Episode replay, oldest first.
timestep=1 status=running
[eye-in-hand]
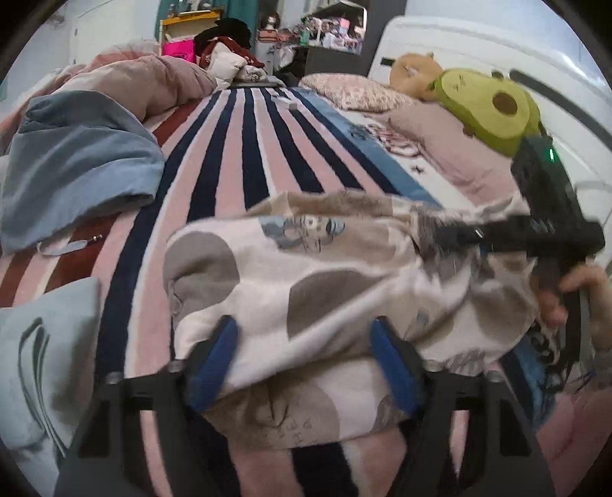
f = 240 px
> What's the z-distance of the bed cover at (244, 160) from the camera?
349 mm from the camera.
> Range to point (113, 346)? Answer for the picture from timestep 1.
Estimated at 126 mm.
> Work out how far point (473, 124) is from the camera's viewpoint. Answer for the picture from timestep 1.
Close to 453 mm.
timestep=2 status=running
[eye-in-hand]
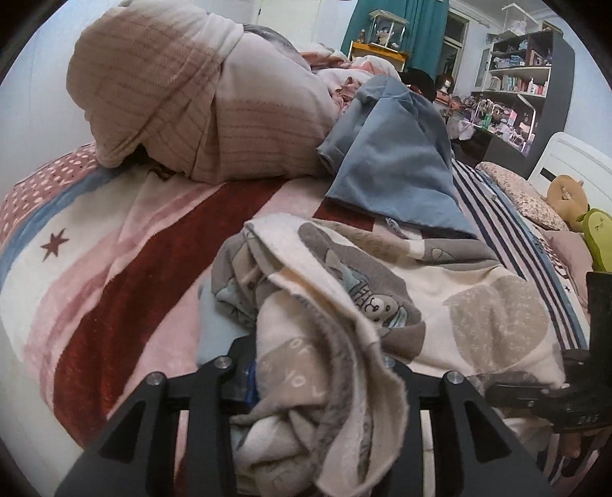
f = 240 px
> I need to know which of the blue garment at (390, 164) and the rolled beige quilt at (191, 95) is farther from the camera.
Probably the blue garment.
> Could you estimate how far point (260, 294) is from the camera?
It's roughly 100 mm from the lens.
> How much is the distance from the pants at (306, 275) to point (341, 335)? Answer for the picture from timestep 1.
42 mm
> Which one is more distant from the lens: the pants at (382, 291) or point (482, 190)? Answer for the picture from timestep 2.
Point (482, 190) is farther.
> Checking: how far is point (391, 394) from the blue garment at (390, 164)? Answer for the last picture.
approx 286 mm
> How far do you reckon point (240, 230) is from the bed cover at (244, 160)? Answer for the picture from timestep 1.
approx 243 mm
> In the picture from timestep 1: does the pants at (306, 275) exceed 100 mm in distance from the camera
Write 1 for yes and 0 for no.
1
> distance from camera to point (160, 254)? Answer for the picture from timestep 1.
Around 196 mm.
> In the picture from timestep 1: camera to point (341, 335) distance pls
127 mm, roughly.
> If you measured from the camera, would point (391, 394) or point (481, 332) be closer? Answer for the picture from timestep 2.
That's point (391, 394).
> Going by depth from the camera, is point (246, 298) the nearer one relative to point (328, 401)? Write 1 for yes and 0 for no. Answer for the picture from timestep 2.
0
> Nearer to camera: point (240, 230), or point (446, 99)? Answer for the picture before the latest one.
point (240, 230)
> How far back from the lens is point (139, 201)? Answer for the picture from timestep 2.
237 mm or so.
